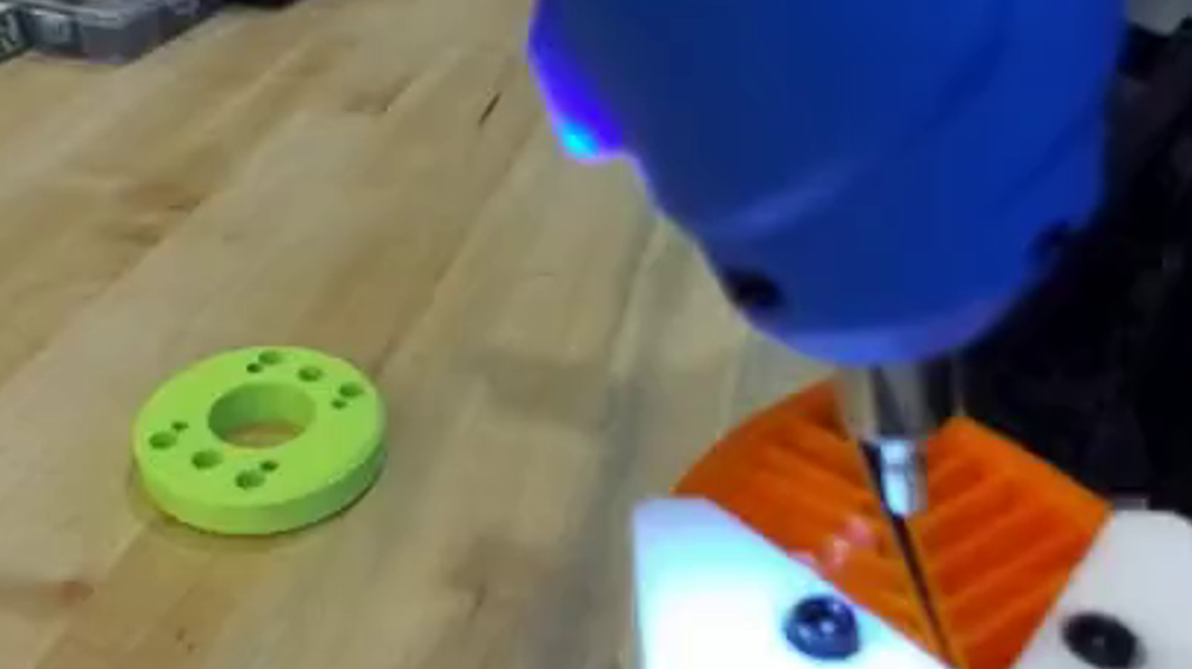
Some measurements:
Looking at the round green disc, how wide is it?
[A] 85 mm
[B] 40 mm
A
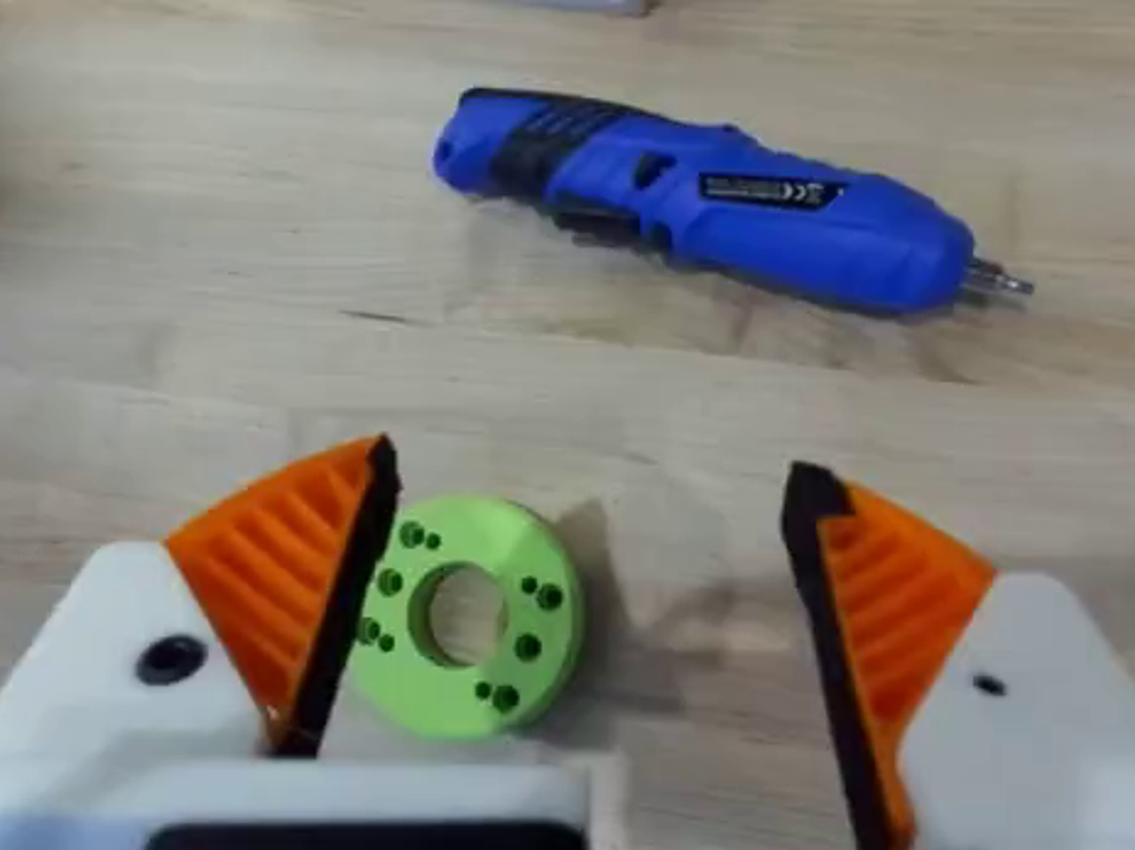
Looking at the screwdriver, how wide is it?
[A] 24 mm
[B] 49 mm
B
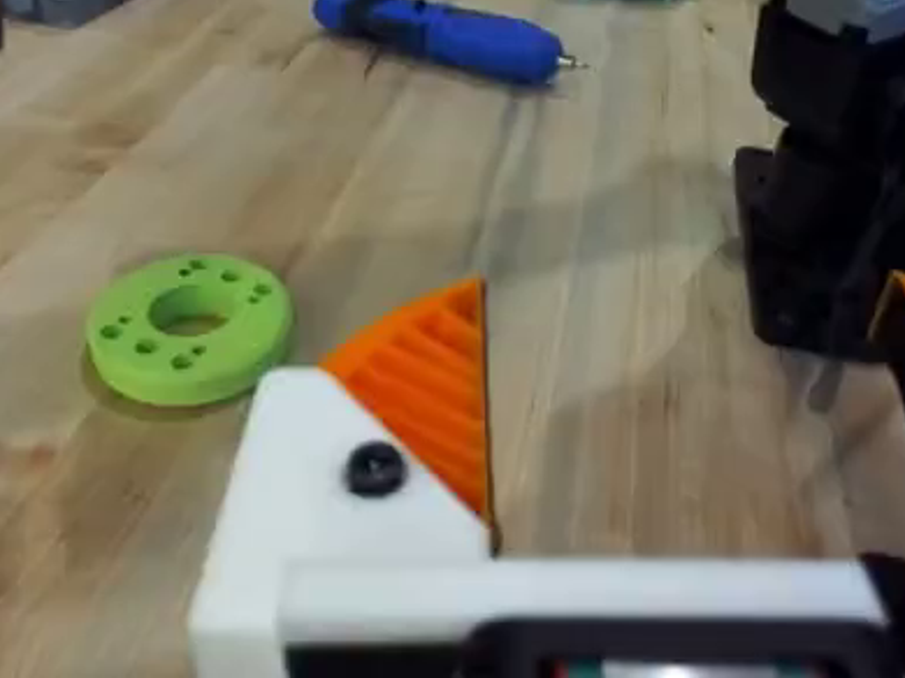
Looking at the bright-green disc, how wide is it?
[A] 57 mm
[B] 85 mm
B
